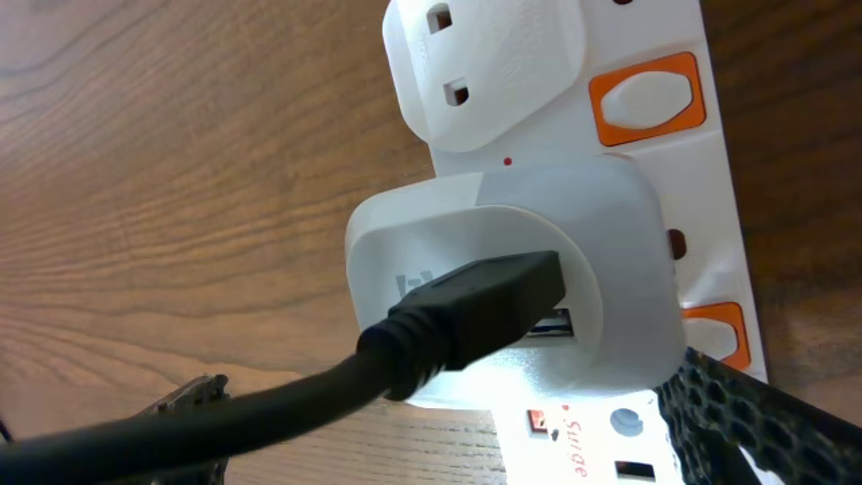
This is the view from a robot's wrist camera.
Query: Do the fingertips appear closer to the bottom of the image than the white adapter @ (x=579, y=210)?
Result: yes
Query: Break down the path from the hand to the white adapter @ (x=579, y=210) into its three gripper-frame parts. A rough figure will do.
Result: 0.03 m to the right, then 0.05 m up, then 0.00 m back
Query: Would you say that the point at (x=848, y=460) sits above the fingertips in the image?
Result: no
